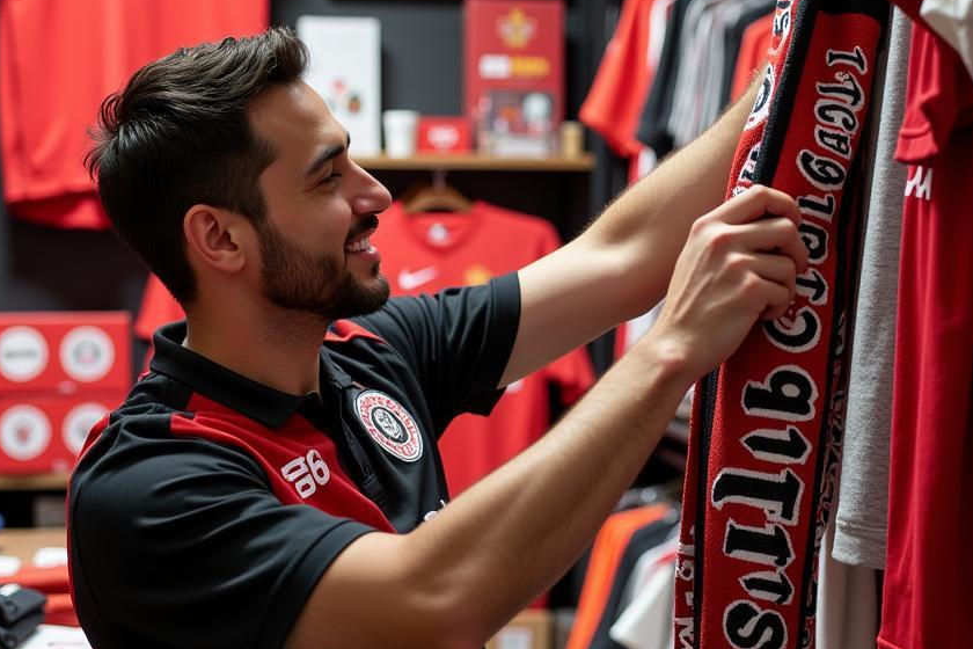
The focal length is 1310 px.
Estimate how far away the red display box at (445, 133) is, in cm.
370.9
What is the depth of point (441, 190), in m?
3.701
